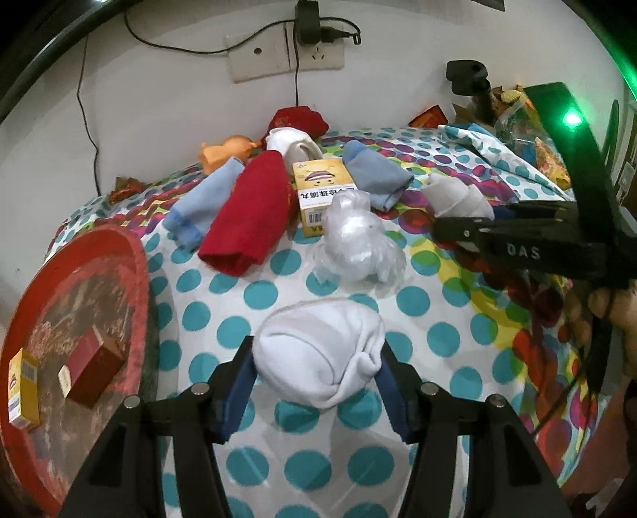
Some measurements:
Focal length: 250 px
Query: Which is the more faraway one, pixel (321, 220) or pixel (360, 87)?
Result: pixel (360, 87)
Query: Depth estimate for pixel (260, 481), please. Report lengths in cm.
Result: 9.4
Query: From the camera, how far is pixel (388, 135) in cm?
Result: 34.5
Query: From the camera, how far is pixel (193, 333) in cm?
Result: 15.4
Query: What's the camera depth reading for pixel (385, 236) in cm?
Result: 15.1
Query: Let me check the distance from pixel (321, 220) to pixel (360, 87). Report lengths in cm.
Result: 29.5
